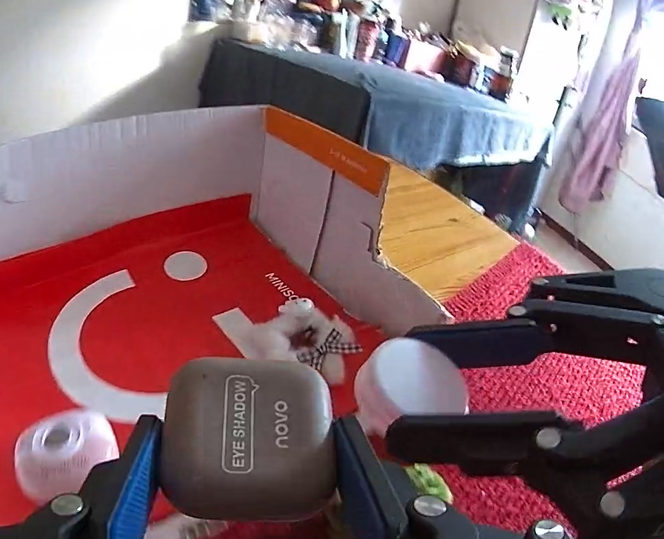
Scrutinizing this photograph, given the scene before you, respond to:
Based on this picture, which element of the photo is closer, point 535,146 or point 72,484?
point 72,484

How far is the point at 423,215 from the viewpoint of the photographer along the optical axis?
0.472 m

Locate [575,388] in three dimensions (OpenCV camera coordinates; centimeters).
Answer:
(20.9, 9.0, 30.5)

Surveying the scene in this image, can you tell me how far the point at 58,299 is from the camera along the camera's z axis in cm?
24.0

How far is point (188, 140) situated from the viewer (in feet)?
0.972

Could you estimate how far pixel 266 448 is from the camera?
9.9 centimetres

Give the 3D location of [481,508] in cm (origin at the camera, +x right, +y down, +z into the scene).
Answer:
(9.2, 13.0, 20.4)

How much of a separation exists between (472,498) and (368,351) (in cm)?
11.1

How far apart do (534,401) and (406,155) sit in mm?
889

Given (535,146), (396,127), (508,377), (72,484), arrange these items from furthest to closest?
(535,146) → (396,127) → (508,377) → (72,484)

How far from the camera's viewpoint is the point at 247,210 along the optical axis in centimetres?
35.7

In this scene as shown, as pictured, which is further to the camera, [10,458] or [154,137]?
[154,137]

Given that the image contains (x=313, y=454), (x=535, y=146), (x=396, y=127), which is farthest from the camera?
(x=535, y=146)

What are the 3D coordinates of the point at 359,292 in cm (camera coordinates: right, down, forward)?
(1.9, 1.5, 29.1)

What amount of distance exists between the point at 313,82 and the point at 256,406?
0.974 meters

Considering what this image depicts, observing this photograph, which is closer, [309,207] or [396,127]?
[309,207]

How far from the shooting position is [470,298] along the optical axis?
359mm

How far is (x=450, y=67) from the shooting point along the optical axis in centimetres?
185.1

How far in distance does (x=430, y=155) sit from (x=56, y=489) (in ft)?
3.854

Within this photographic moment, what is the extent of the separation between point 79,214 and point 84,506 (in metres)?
0.251

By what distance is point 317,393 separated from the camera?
4.45 inches

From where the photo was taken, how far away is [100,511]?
64mm

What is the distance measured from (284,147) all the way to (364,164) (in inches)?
3.07
